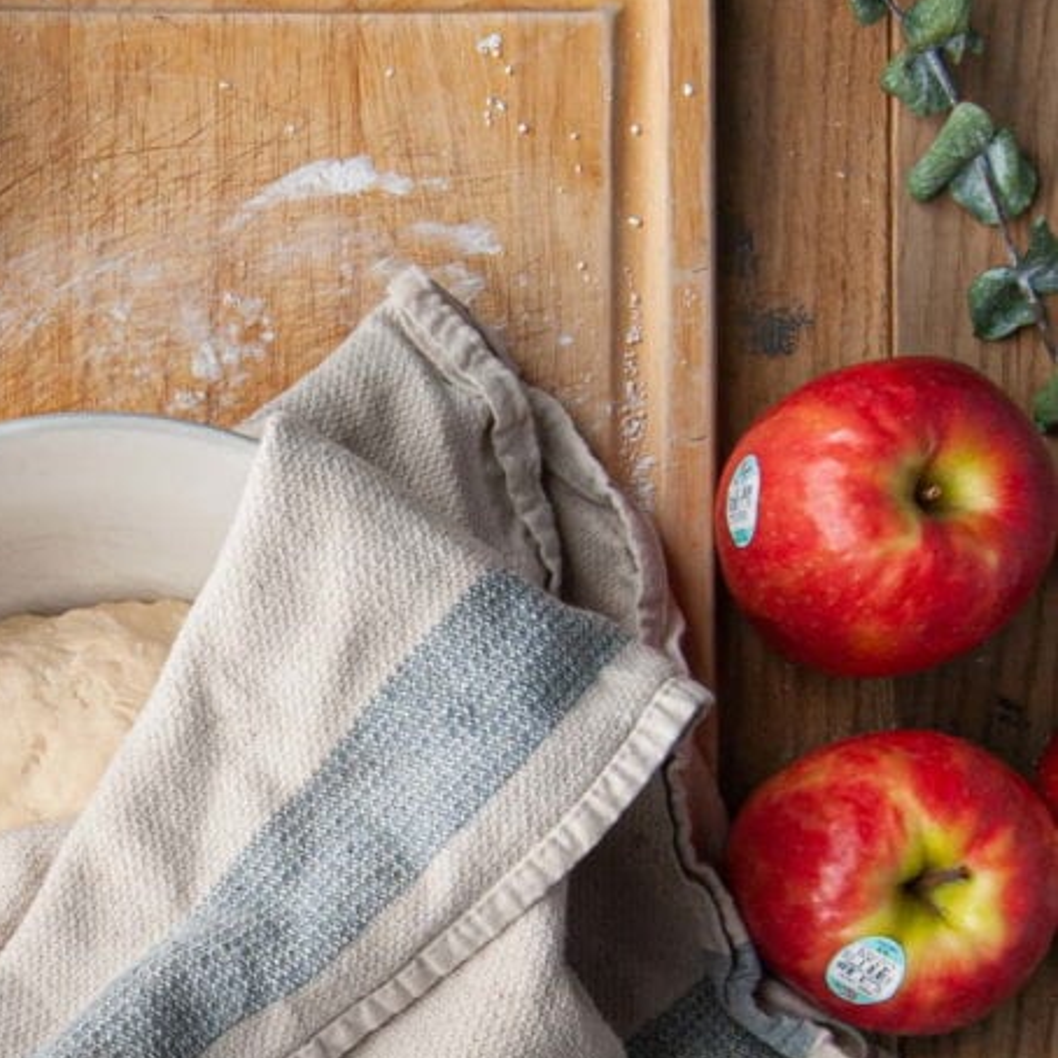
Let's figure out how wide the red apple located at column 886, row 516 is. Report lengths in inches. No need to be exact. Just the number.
3
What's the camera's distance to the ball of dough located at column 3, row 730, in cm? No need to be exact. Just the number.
67
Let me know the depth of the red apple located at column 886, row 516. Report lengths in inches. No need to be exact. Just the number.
27
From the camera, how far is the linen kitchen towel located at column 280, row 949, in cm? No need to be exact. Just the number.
63
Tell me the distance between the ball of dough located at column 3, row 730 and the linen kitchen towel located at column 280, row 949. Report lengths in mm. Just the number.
87
